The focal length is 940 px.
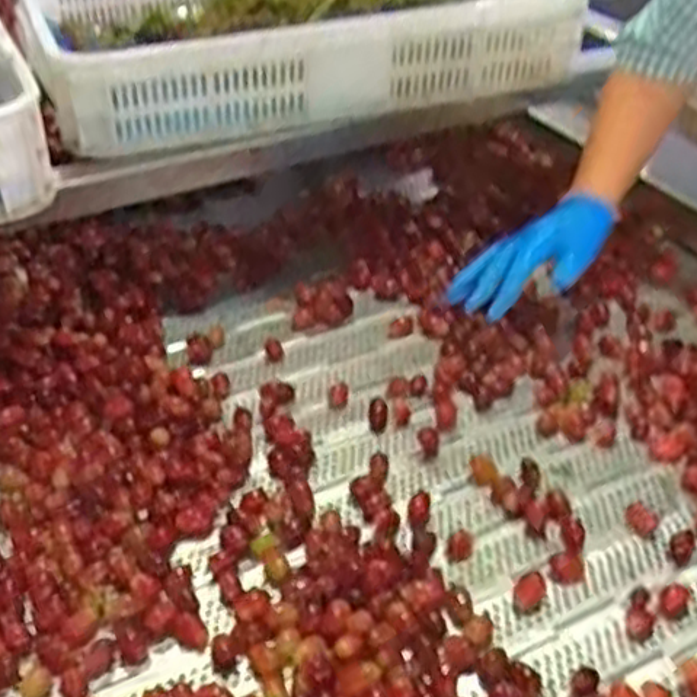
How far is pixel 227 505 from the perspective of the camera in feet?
2.481

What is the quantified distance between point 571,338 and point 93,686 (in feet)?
1.813

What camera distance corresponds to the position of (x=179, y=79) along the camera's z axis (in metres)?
0.863

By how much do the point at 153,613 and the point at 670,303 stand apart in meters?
0.609

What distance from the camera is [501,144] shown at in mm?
1190

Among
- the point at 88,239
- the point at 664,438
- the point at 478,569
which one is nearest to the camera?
the point at 478,569

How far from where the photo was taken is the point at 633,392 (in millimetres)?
869

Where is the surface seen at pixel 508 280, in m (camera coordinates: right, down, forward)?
(0.149, -0.064, 0.886)

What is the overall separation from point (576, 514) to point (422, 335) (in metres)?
0.260

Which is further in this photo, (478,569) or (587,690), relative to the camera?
(478,569)

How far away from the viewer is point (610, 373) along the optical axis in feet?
2.917

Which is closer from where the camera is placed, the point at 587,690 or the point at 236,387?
the point at 587,690

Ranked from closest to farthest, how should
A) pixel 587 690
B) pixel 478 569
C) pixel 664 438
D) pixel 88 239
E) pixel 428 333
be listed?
pixel 587 690
pixel 478 569
pixel 664 438
pixel 428 333
pixel 88 239

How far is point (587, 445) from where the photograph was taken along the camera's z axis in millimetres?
825

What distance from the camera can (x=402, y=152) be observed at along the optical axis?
113.8 cm

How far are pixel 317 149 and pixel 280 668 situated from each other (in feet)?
1.785

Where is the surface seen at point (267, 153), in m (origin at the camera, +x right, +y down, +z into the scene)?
(-0.082, -0.195, 0.943)

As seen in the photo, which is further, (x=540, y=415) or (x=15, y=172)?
(x=540, y=415)

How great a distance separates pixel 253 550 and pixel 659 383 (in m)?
0.409

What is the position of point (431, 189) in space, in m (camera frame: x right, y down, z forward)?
(0.103, -0.198, 1.184)

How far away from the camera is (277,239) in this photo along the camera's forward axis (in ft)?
3.444

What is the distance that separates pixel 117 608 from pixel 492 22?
0.644 metres

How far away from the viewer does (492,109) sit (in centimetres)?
102.6
